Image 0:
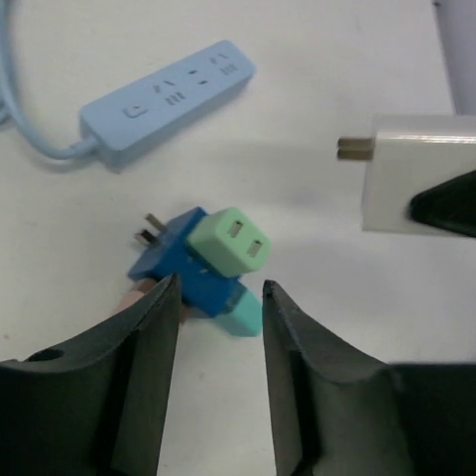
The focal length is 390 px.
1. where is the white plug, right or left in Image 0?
right
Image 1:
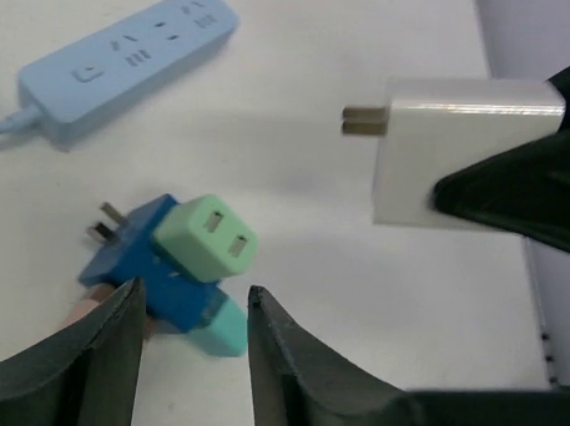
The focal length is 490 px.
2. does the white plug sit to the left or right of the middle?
right
